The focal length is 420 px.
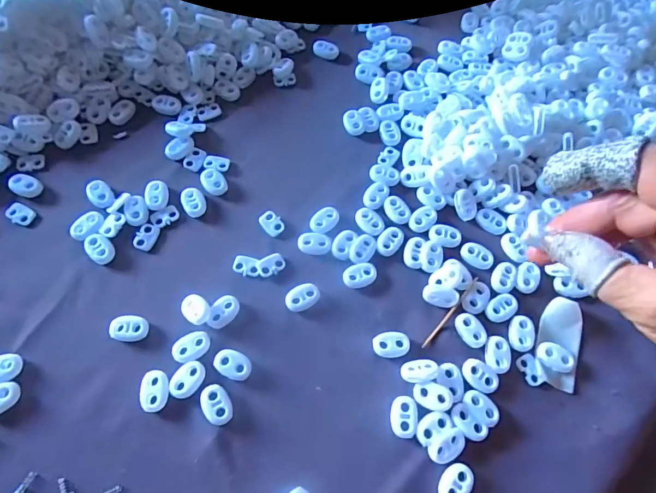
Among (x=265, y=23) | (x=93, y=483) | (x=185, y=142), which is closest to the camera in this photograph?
(x=93, y=483)

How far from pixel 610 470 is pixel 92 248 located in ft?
1.116

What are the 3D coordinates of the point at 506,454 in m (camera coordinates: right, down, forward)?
(0.103, 0.120, 0.246)

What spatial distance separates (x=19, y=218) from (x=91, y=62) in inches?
5.03

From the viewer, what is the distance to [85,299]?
0.269 meters

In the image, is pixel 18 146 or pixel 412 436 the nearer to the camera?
pixel 412 436

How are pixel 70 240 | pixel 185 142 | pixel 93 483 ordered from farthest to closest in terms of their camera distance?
pixel 185 142
pixel 70 240
pixel 93 483

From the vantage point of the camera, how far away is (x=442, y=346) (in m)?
0.266

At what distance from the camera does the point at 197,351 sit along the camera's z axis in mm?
256

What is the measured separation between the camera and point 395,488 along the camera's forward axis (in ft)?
0.768

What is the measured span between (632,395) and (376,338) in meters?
0.156

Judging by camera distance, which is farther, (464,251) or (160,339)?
(464,251)

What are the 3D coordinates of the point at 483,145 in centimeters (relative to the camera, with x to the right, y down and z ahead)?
(11.2, -7.3, 30.6)

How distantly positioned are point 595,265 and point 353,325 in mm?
137

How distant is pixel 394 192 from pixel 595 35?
0.224m

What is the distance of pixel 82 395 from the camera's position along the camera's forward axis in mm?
246

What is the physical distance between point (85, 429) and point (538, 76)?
15.92 inches

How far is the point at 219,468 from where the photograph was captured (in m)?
0.235

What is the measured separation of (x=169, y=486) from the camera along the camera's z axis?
23.0 cm

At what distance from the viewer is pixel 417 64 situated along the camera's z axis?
359 millimetres

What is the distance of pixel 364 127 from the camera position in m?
0.330

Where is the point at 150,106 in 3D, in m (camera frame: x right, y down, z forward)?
(-0.138, -0.109, 0.331)

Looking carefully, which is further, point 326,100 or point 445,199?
point 326,100
